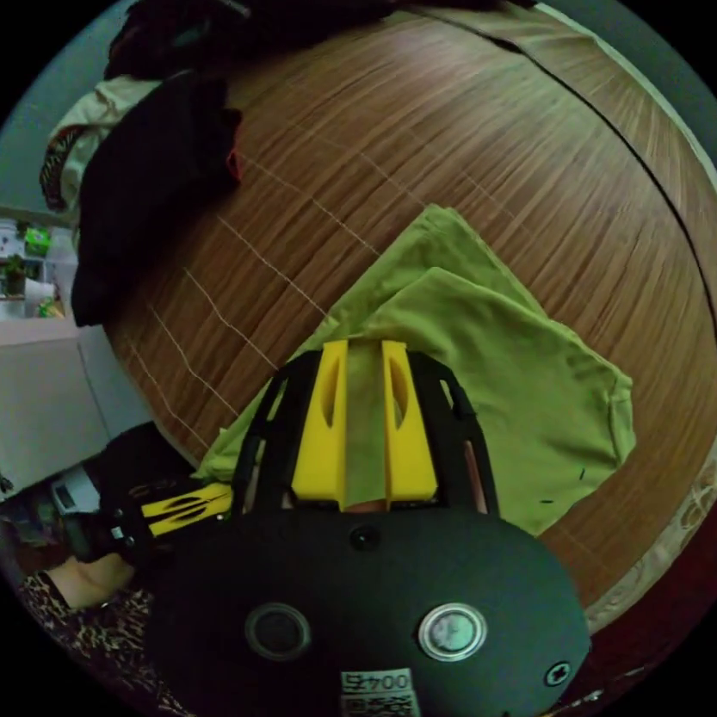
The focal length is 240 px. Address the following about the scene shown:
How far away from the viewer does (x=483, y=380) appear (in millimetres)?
209

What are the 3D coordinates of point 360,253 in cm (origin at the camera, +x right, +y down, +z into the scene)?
(0.1, -9.9, 21.5)

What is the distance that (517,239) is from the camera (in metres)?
0.199

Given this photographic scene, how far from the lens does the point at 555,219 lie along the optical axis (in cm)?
18.8

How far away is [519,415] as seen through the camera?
211mm

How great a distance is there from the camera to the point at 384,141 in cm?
19.8

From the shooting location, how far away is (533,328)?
7.41 inches

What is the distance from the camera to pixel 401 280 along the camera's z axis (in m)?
0.201

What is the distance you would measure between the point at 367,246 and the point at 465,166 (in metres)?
0.149

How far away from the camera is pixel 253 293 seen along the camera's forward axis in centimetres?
22.9

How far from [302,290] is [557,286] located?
26.9 cm

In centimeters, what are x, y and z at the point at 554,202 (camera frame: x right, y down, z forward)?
(22.6, -18.3, 18.5)

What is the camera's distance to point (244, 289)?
0.752 feet

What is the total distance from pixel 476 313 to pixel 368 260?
0.110 metres

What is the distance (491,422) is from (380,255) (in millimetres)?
199

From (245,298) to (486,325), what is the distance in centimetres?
23.7

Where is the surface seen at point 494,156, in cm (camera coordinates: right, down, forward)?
(15.3, -23.4, 18.9)

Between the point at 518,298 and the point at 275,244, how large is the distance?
246 millimetres
